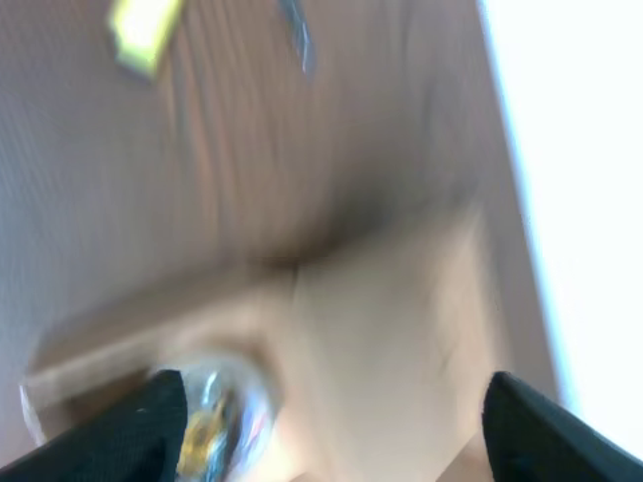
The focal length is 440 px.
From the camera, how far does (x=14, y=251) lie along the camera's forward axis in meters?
0.269

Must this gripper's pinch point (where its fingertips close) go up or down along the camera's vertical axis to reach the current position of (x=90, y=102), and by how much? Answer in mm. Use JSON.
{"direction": "up", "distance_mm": 124}

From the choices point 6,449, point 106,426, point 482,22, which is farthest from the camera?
point 482,22

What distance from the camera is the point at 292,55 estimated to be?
35.0cm

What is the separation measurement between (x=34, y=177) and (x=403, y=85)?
307mm

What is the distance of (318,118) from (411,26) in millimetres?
140

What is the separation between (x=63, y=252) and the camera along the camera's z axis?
0.925ft

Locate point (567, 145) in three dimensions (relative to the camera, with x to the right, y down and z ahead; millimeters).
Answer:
(254, -99, 441)

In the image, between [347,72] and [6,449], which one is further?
[347,72]

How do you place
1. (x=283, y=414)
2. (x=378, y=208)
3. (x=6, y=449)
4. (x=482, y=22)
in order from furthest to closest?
1. (x=482, y=22)
2. (x=378, y=208)
3. (x=283, y=414)
4. (x=6, y=449)

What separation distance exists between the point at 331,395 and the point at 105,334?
0.557ft

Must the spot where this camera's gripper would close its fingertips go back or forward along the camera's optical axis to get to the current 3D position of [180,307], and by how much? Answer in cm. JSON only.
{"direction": "forward", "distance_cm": 22.2}

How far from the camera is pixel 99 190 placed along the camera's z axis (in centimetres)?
29.0

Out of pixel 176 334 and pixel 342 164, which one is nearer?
pixel 176 334

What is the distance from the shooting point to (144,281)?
305 millimetres

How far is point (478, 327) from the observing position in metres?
0.329

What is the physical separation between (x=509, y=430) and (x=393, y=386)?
9.79 inches

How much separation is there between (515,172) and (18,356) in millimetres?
482

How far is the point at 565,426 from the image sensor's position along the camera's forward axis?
2.68 inches

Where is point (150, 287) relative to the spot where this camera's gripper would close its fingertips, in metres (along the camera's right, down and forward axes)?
(-0.121, -0.001, 0.212)

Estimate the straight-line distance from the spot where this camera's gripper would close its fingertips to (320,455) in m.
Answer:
0.324

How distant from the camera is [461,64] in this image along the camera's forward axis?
439mm

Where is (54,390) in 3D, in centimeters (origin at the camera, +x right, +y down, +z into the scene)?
(-17.2, 9.6, 28.2)

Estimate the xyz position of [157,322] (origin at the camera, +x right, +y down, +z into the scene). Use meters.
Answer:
(-0.116, 0.057, 0.310)

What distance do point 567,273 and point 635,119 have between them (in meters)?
0.179

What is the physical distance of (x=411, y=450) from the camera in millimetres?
320
